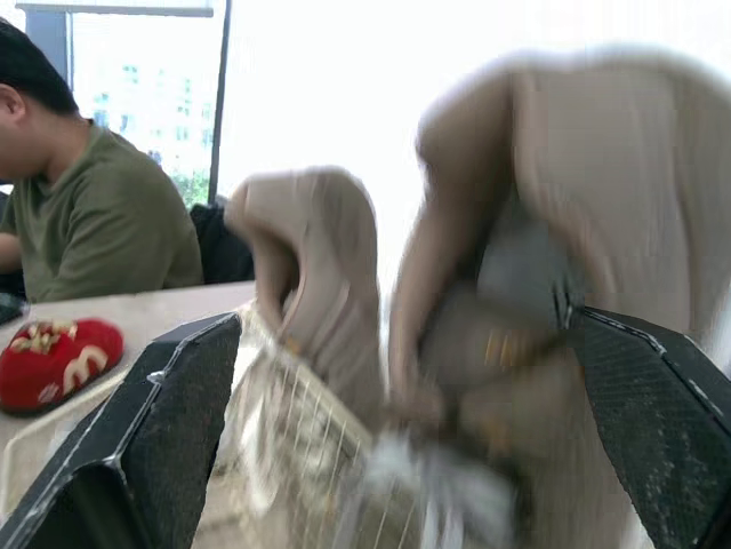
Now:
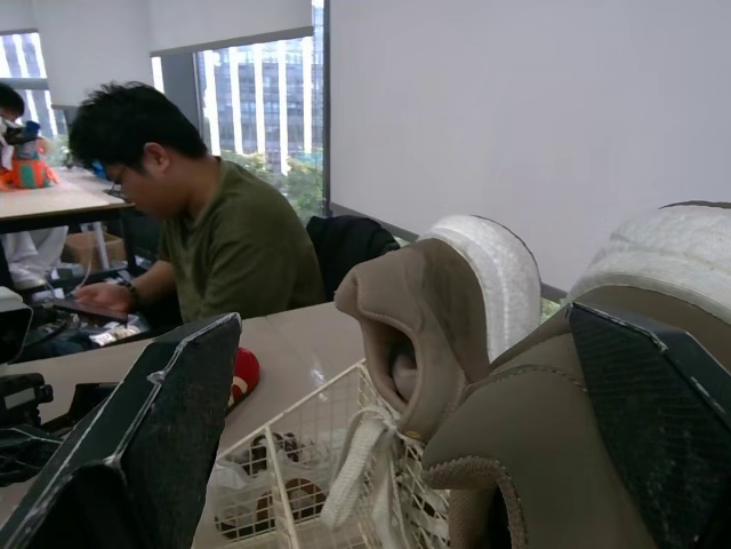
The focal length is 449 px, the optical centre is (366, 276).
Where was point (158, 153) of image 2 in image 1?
[11, 99]
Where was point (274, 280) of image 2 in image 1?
[147, 259]
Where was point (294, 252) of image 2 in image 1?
[172, 231]
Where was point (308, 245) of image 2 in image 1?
[190, 228]
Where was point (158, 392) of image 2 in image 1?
on the gripper
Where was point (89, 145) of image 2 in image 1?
out of view
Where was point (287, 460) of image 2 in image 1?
hidden
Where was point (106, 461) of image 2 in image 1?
on the gripper
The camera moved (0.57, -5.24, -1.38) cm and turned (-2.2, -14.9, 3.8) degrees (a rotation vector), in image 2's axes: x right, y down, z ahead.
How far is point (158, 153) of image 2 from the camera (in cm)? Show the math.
Same point in image 1: (11, 99)
Lens distortion: small
Without the rotation = (11, 99) rotated by (2.2, 14.9, -3.8) degrees = (159, 124)
Parallax in y = 124 - 153 = -29 px
Pixels from centre = 124 - 276 = -152 px
Depth = (focal length · move down - pixels from centre · move ahead) / parallax = (449 · (-5.24) - (-152) · (-1.38)) / (-29) = (-2352.76 - 209.76) / (-29) = -2562.52 / (-29) = 88.4 cm
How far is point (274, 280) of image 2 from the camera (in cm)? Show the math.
Same point in image 1: (147, 259)
Lens distortion: small
Without the rotation = (147, 259) rotated by (2.2, 14.9, -3.8) degrees = (277, 253)
Parallax in y = 253 - 280 = -27 px
Pixels from centre = 253 - 276 = -23 px
Depth = (focal length · move down - pixels from centre · move ahead) / parallax = (449 · (-5.24) - (-23) · (-1.38)) / (-27) = (-2352.76 - 31.74) / (-27) = -2384.5 / (-27) = 88.3 cm
